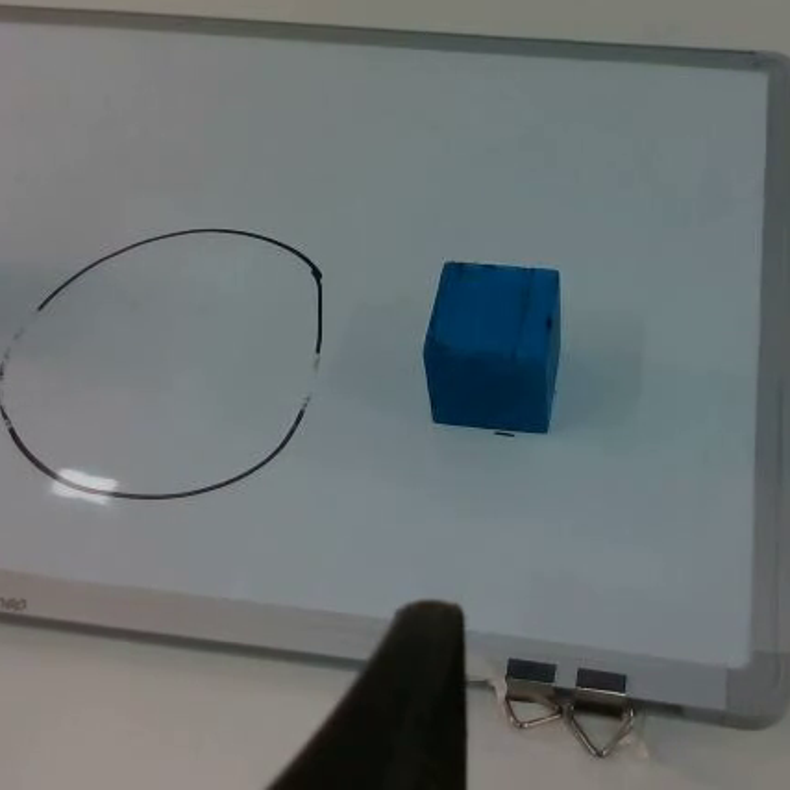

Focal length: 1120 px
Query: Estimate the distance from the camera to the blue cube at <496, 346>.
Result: 43.5cm
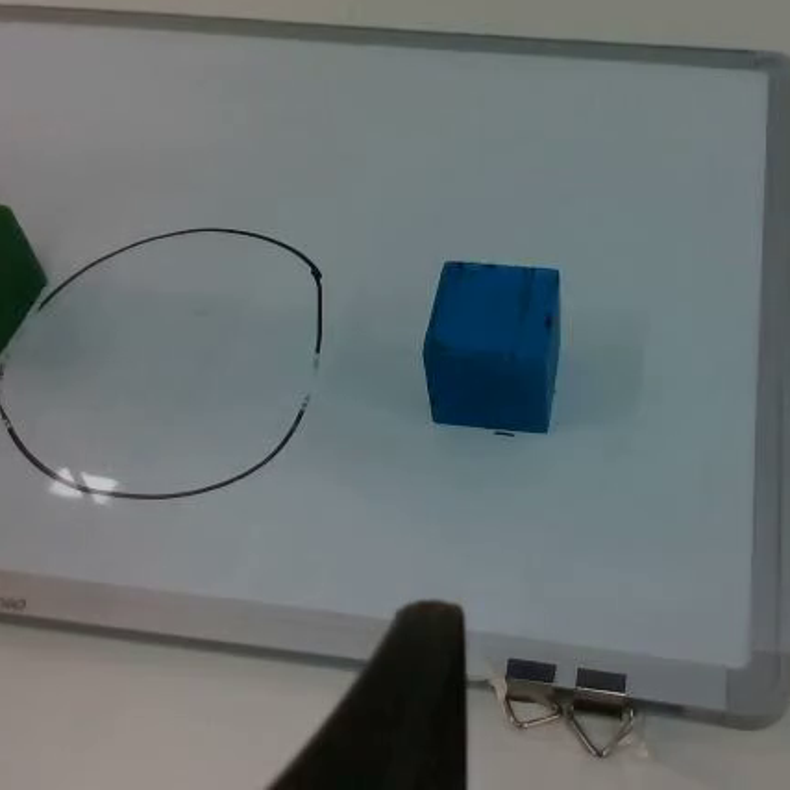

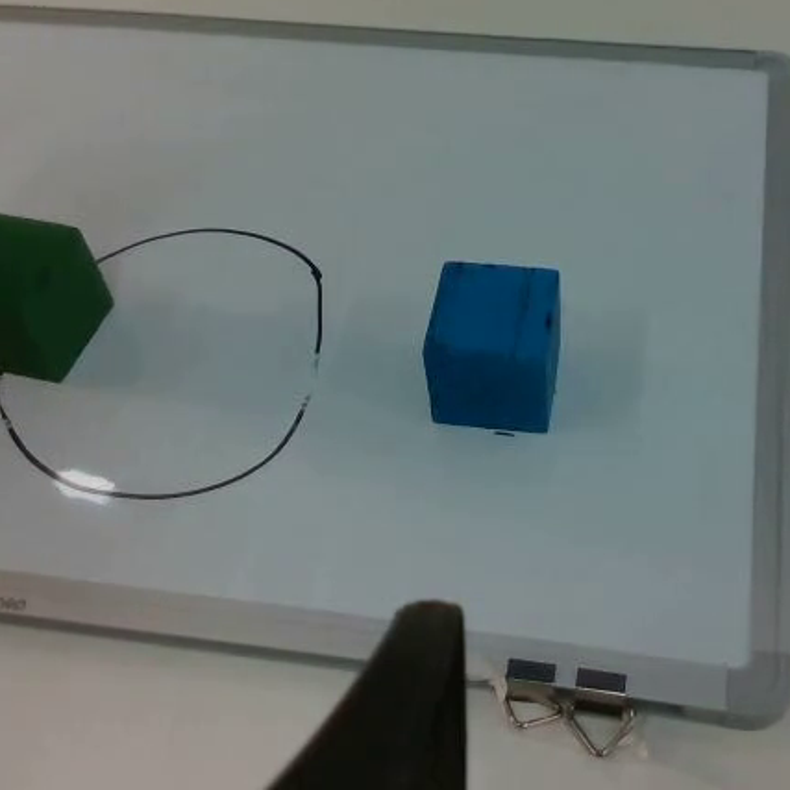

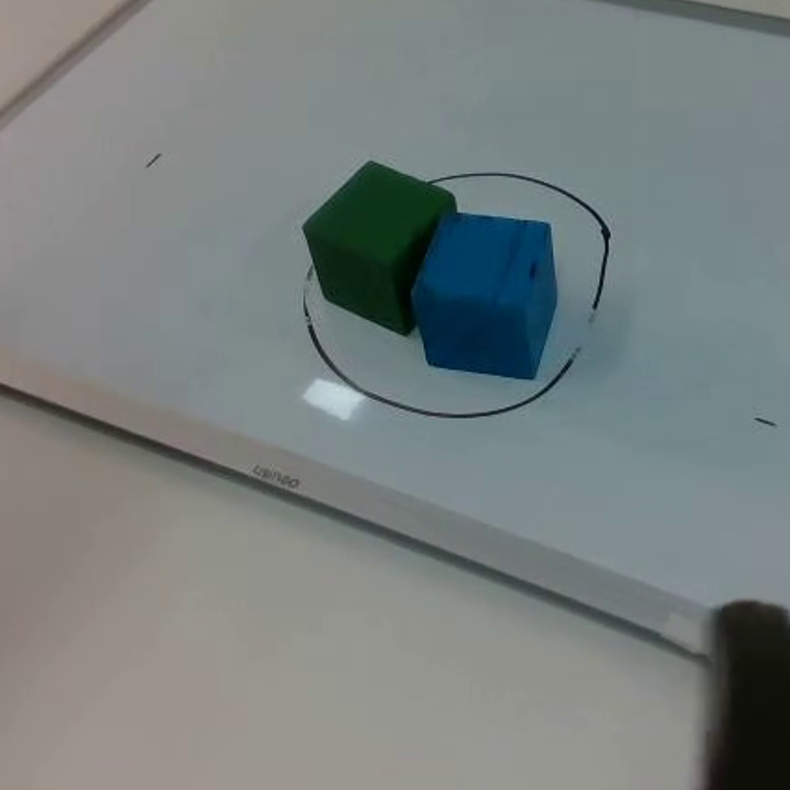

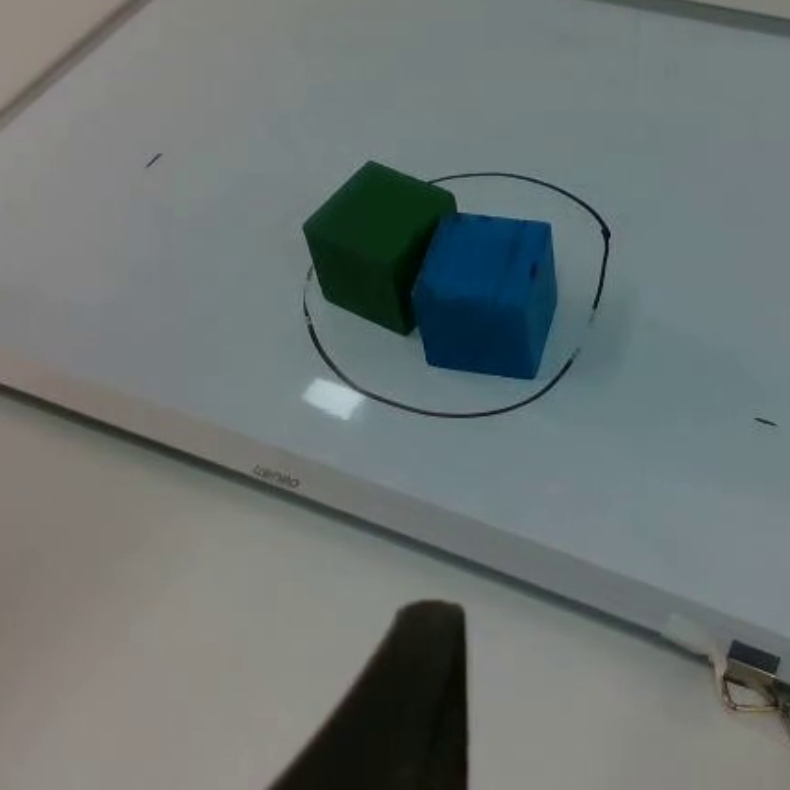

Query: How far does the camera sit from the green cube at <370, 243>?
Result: 48.3cm
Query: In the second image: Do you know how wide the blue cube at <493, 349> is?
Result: 5.3cm
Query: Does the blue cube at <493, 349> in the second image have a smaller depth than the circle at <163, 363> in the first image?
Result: yes
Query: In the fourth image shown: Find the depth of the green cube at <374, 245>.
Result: 48.1cm
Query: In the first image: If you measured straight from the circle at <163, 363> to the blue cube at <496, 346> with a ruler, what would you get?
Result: 16.5cm
